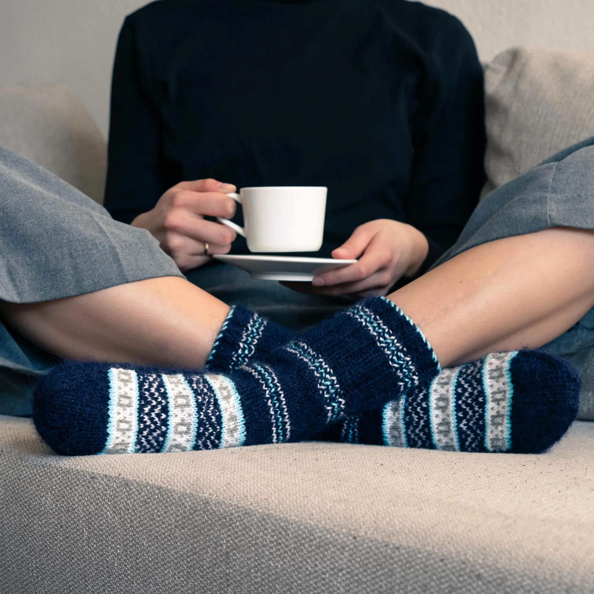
> What's the camera depth reading for the white saucer?
[a] 36 in
[b] 17 in
a
> What's the camera depth reading for the white ceramic cup at pixel (281, 218)?
[a] 169 in
[b] 80 in
[c] 38 in
[d] 356 in
c
> What's the camera depth reading for the fair isle patterned sock at pixel (238, 395)?
[a] 50 in
[b] 23 in
[c] 34 in
[d] 73 in
c
